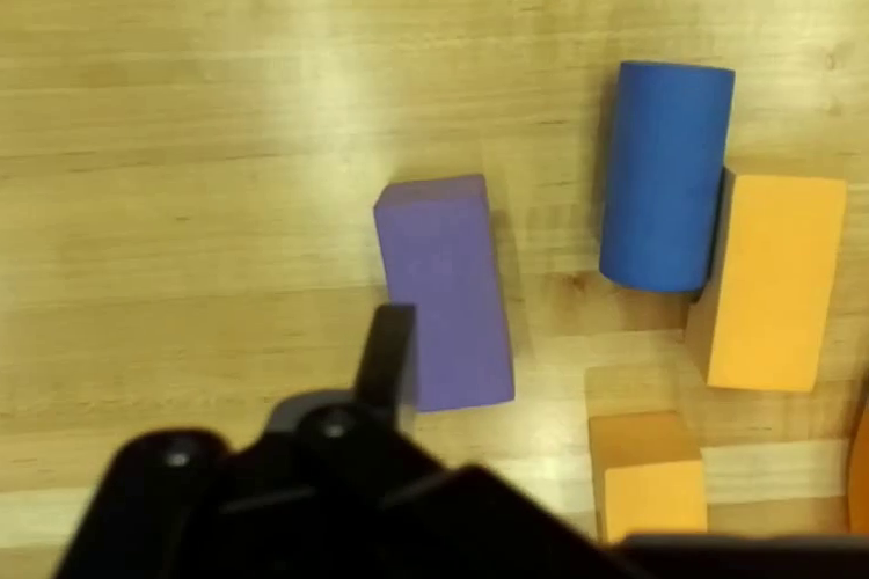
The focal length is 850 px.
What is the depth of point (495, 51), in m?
0.303
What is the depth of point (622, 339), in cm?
33.3
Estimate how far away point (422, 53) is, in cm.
30.3
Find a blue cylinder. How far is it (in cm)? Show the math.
Location: (673, 99)
Endpoints: (650, 289), (677, 64)
Span in the image = √((677 - 650)² + (289 - 64)²) = 227 px
True span ≈ 7.5 cm
Distance from the camera = focal length · true span / span in the image = 850 · 7.5 / 227 = 28.1 cm
